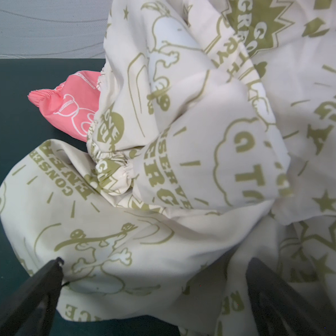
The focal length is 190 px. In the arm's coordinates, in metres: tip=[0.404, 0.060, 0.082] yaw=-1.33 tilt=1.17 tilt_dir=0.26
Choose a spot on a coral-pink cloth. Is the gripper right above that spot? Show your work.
Coral-pink cloth: pixel (70, 101)
Where the gripper would land: (144, 271)
Error right in the picture ~ -0.095 m
Error up in the picture ~ 0.189 m
Picture right, in the arm's axes = (cos(yaw), sin(yaw)) = (cos(-1.33), sin(-1.33)) = (0.238, -0.971)
Picture up, in the arm's axes = (-sin(yaw), cos(yaw)) = (0.971, 0.238)
Move = error right * picture right + error up * picture up = -0.095 * (0.238, -0.971) + 0.189 * (0.971, 0.238) = (0.161, 0.137) m
New position = tip + move = (0.404, 0.060) + (0.161, 0.137) = (0.565, 0.197) m
Length of the move = sqrt(0.161**2 + 0.137**2) = 0.211 m
Lined up (within 0.02 m)? 0.211 >= 0.02, so no
